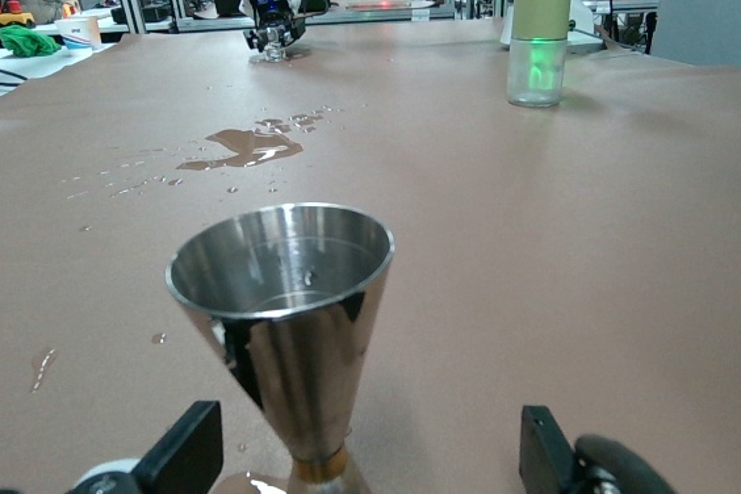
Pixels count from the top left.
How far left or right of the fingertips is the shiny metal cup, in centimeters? left: 2.1
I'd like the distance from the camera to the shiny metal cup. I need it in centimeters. 13.2
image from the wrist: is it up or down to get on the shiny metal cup up
